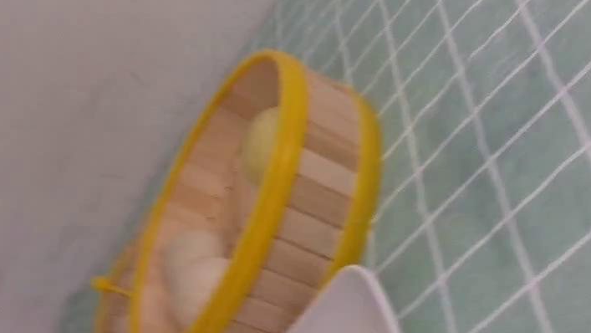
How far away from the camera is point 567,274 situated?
0.273 m

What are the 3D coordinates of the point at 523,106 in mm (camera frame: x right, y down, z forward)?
(105, -28, 344)

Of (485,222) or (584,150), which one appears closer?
(584,150)

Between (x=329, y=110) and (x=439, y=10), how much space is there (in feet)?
0.318

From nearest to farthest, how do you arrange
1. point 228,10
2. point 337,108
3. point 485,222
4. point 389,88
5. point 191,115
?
point 485,222 < point 337,108 < point 389,88 < point 228,10 < point 191,115

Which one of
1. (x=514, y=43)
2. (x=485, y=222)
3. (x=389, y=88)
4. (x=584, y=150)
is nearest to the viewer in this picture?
(x=584, y=150)

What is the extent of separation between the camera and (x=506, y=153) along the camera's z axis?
34.0 centimetres

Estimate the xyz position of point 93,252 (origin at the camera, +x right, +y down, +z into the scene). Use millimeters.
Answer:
(-274, 119, 1075)

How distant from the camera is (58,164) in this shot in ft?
3.190

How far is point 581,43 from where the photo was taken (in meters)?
0.325

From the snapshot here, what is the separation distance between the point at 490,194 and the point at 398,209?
0.081m

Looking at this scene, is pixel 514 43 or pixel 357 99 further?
pixel 357 99

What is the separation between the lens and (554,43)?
343 millimetres

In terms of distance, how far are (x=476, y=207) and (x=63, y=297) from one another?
907 millimetres

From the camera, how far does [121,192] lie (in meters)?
1.007

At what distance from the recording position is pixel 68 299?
1136 mm

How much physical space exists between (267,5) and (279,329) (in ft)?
1.580

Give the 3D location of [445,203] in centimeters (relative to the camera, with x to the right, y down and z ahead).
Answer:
(7.4, 1.8, 36.9)

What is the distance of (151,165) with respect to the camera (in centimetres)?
97.9

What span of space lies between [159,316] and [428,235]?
0.231m

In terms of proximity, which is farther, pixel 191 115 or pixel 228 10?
pixel 191 115

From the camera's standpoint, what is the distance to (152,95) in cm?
90.8

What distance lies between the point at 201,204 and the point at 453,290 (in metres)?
0.294
